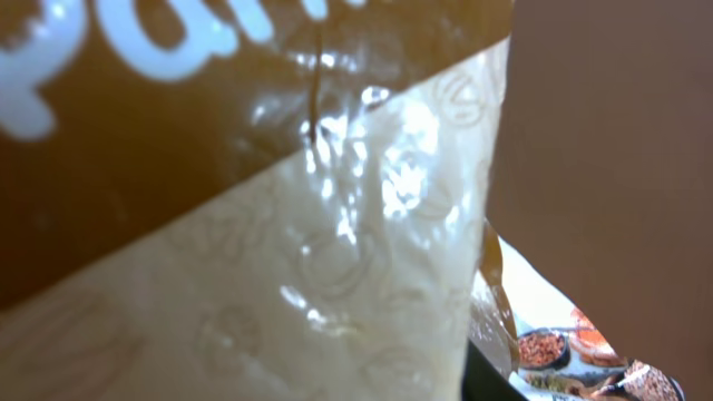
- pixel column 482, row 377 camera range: 0.060 metres.
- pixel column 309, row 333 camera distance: 0.062 metres.
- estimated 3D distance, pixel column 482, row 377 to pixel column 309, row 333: 0.030 metres.
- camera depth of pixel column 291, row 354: 0.061 metres.
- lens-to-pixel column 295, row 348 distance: 0.061 metres.
